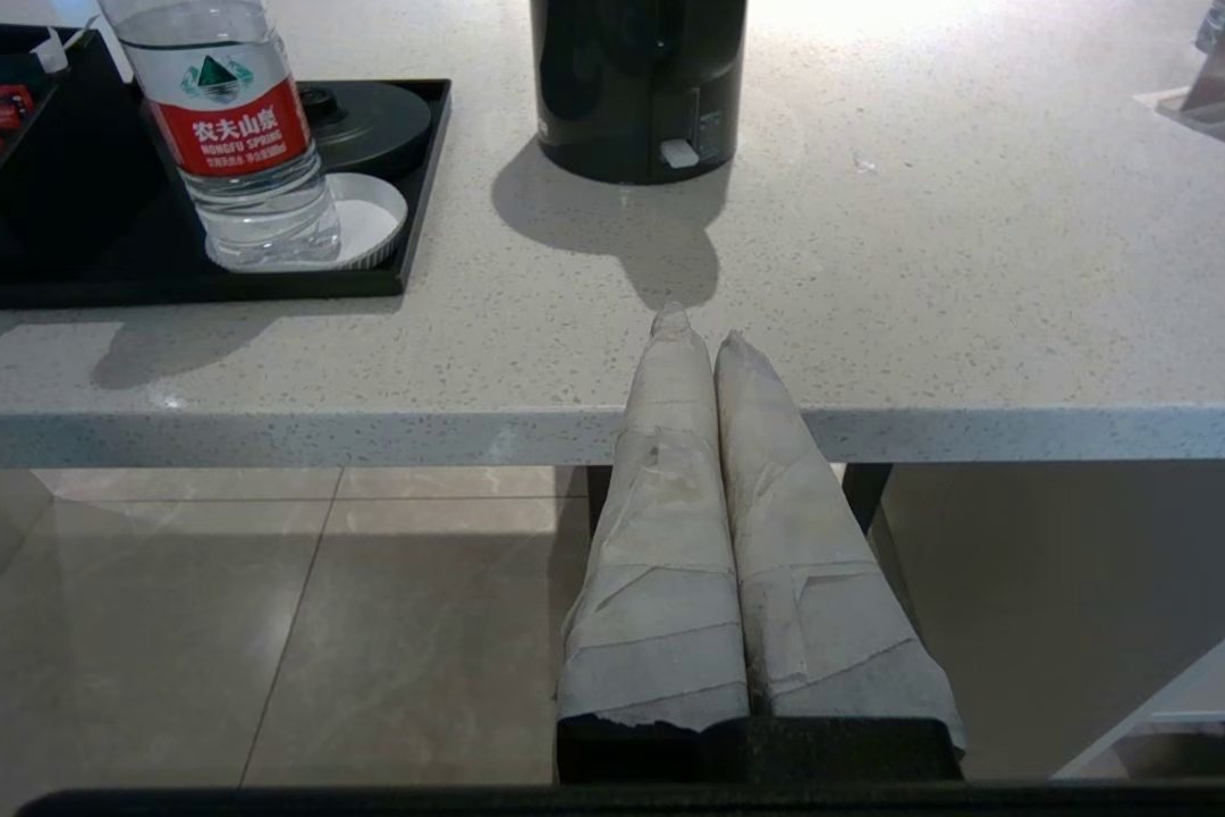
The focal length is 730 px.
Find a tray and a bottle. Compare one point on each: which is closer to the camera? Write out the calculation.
Tray: pixel (149, 268), depth ~ 36.0 cm
Bottle: pixel (204, 43), depth ~ 28.2 cm
Compare the depths: 28.2 < 36.0
Closer: bottle
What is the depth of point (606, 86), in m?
0.389
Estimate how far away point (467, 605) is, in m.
1.190
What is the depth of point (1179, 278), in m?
0.357
